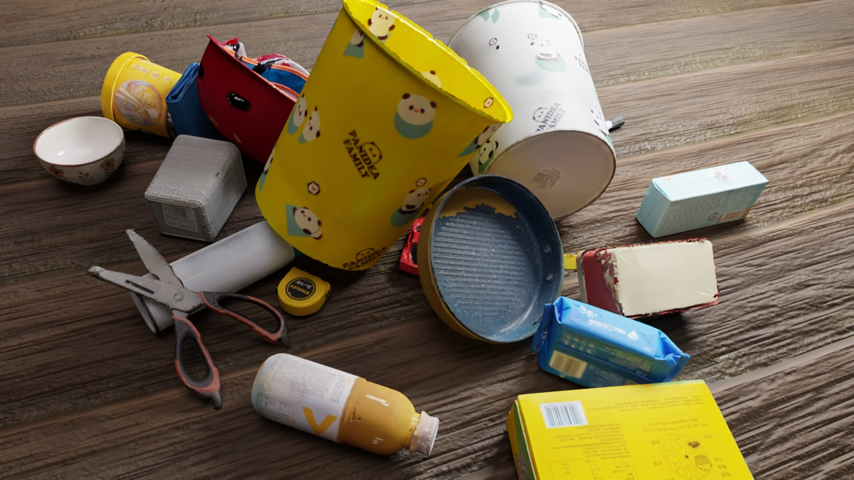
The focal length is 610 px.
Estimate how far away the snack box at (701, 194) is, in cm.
88.9
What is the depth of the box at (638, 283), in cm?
73.1
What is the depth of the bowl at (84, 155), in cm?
86.5
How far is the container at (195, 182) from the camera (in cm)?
81.7
